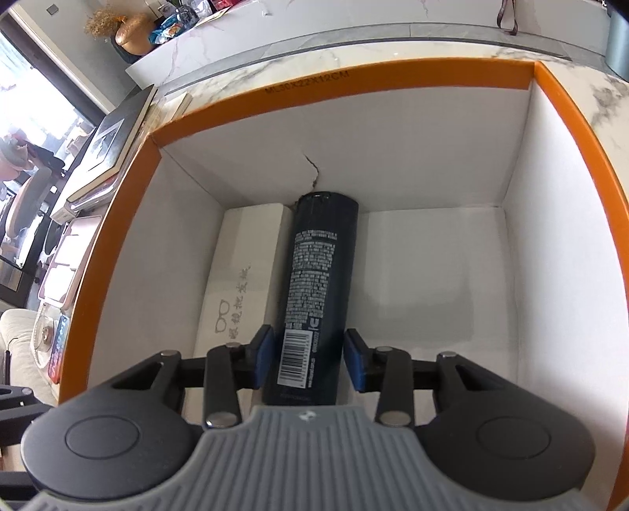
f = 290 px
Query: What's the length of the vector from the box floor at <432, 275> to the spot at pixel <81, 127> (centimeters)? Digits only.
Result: 293.4
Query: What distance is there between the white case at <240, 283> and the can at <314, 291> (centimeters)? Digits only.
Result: 4.8
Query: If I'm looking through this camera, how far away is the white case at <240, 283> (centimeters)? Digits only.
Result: 17.4
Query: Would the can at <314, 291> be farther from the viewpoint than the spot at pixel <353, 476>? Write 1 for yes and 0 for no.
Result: 1
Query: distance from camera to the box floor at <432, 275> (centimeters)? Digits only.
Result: 16.2
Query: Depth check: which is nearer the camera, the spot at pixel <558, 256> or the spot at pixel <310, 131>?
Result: spot at pixel <558, 256>
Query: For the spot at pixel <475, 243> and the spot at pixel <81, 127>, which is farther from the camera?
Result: spot at pixel <81, 127>
